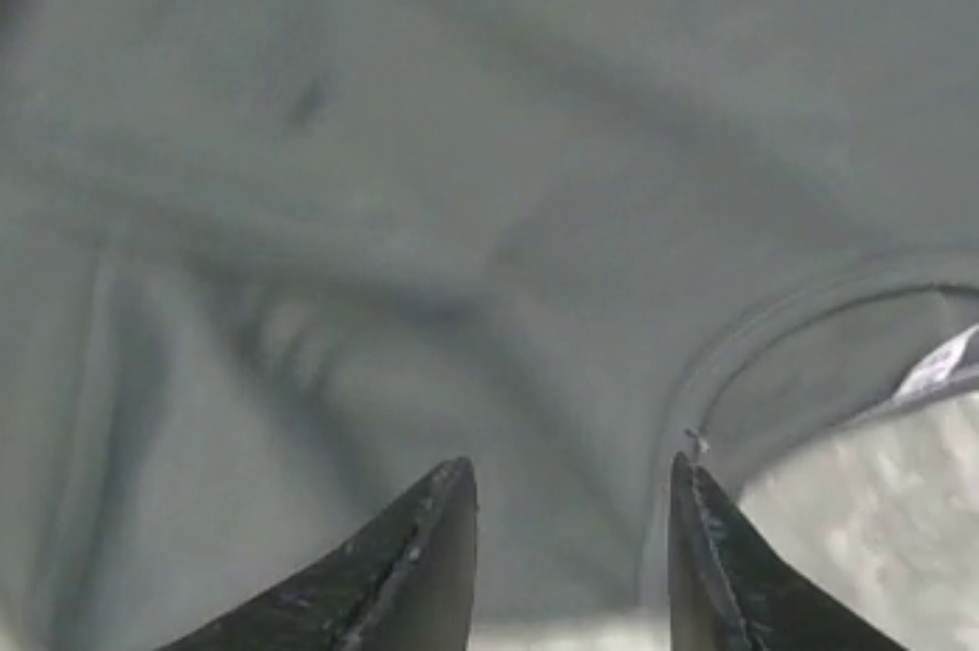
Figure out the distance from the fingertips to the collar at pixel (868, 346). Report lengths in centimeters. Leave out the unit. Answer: 21.1
